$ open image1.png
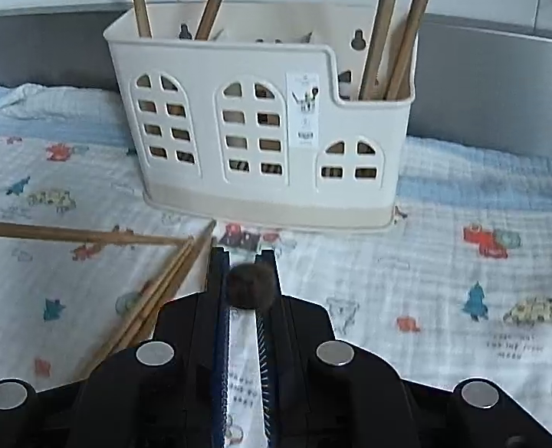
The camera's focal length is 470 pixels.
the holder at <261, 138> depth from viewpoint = 289 mm
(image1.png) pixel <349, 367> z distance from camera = 79 mm
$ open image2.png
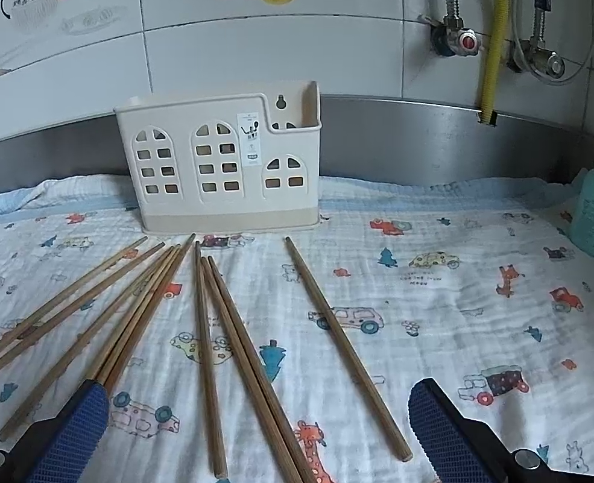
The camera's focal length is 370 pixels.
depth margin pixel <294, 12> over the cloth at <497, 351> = 160 mm
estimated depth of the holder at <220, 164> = 336 mm
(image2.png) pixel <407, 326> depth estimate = 261 mm
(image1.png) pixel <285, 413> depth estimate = 74 mm
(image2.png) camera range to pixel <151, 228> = 377 mm
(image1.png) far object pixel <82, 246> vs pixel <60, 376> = Pixel <82, 246>
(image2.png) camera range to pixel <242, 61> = 429 mm
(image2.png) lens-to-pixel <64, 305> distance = 278 mm
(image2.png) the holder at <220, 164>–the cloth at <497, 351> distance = 283 mm
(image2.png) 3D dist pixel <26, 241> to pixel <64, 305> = 172 mm
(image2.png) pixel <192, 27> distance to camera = 401 mm
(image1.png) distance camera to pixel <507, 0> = 332 mm
